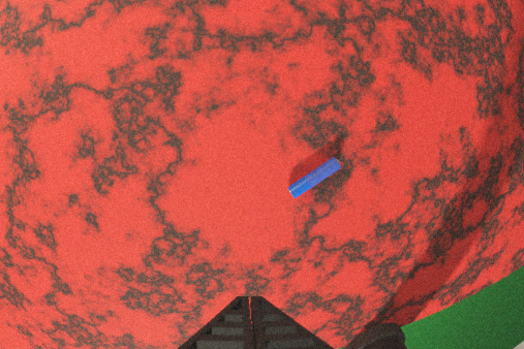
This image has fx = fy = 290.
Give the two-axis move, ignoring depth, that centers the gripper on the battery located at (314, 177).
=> Right by 6 cm, up by 2 cm.
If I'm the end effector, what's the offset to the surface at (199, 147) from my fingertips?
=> Left by 3 cm, up by 4 cm, forward by 11 cm.
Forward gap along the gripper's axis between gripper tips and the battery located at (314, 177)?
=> 11 cm.
